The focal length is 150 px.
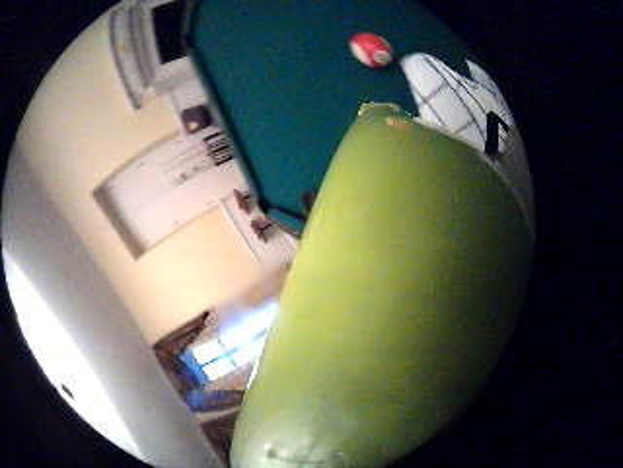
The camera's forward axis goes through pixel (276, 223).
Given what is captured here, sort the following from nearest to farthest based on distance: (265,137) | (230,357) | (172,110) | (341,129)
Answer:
(341,129), (265,137), (172,110), (230,357)

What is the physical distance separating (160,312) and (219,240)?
1857mm

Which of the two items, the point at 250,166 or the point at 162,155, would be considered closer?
the point at 250,166

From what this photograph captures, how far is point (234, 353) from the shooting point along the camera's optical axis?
2.472 metres

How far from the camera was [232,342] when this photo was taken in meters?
2.542

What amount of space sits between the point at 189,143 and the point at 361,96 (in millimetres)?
2995

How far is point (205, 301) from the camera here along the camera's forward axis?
2.371m

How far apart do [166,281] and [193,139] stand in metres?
2.631

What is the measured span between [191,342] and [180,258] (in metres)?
1.506

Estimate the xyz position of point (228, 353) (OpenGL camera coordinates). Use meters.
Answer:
(-1.001, -2.751, -2.449)

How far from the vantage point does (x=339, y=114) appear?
0.753 ft

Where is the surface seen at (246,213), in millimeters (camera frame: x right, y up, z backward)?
(-505, 179, -2525)

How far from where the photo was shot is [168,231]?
2.358 metres

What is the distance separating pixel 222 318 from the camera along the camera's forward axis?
236.2 cm

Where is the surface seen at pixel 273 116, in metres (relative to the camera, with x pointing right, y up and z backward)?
(-0.008, 0.322, -0.388)

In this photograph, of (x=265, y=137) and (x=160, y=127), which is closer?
(x=265, y=137)

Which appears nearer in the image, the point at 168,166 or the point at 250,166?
the point at 250,166

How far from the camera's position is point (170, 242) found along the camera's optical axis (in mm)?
2318

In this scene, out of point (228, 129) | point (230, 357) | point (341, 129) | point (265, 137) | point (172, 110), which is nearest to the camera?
point (341, 129)

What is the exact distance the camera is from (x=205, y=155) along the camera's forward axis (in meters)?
2.423

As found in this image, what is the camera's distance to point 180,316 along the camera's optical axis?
7.208 ft

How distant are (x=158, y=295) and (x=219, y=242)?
5.147ft

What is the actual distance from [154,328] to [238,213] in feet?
9.345
